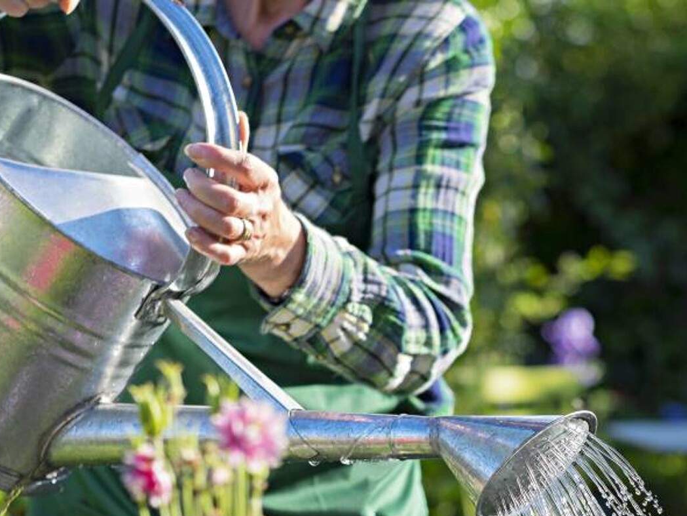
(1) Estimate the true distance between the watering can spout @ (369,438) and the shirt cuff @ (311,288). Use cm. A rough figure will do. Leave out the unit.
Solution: 28
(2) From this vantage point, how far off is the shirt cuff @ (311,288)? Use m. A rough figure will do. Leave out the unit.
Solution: 1.94
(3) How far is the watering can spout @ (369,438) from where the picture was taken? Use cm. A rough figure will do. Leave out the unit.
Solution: 169
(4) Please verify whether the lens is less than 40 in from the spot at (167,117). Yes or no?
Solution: No
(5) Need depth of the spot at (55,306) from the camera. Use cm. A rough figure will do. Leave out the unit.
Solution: 173
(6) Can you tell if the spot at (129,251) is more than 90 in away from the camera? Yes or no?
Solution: No
